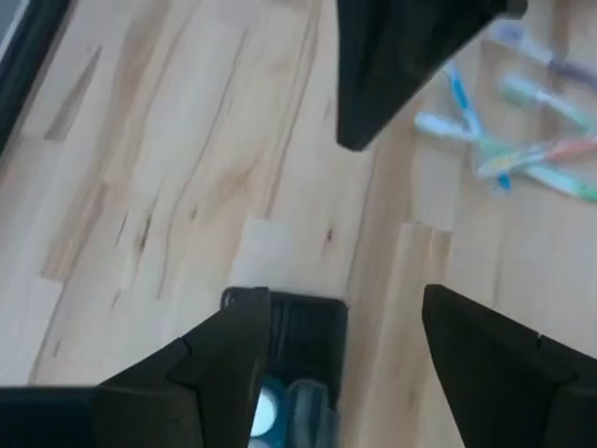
<question>The caddy near (289, 362) — depth? Round it. Reply in plain English.</question>
<answer>In camera coordinates, the caddy near (289, 362) has a depth of 0.24 metres.</answer>
<question>Tell me the distance from the viewpoint to pixel (65, 258). Round it. Reply in plain English.</question>
<answer>The camera sees pixel (65, 258) at a depth of 0.34 metres.</answer>
<question>Who is nearer to the camera, pixel (244, 339) or pixel (151, 294)? Reply in plain English.</question>
<answer>Weighing pixel (244, 339) against pixel (151, 294) for camera distance, the nearer is pixel (244, 339).</answer>
<question>does pixel (370, 391) sit closer to the lens than pixel (259, 143) does
Reply YES or NO.</question>
<answer>YES</answer>
